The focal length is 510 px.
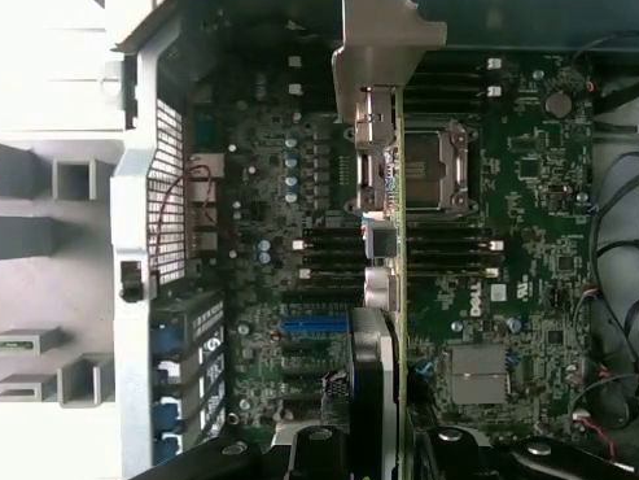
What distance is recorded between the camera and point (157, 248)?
0.286m

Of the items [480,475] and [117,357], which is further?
[117,357]

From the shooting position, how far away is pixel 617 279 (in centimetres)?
39.8

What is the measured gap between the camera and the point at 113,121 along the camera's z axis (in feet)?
1.359

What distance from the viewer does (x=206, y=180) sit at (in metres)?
0.364

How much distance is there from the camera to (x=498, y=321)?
390 mm

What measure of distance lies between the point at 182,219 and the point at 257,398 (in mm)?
150

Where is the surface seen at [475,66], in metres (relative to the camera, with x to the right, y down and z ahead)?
(0.118, -0.131, 0.380)

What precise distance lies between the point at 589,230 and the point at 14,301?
456 mm

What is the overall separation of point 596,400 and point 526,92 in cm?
24.8

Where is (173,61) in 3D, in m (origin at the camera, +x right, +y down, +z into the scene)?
(-0.080, -0.098, 0.285)

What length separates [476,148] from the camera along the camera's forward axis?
15.22 inches

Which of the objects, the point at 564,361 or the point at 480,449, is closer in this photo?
the point at 480,449

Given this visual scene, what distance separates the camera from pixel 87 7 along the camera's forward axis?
0.413 metres

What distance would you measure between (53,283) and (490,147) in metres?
0.359

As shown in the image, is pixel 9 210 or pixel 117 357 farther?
pixel 9 210

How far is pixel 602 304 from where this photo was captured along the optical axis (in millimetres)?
394

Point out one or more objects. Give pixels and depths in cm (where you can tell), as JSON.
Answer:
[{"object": "gpu", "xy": [380, 238]}, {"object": "motherboard", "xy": [522, 186], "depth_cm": 38.6}]
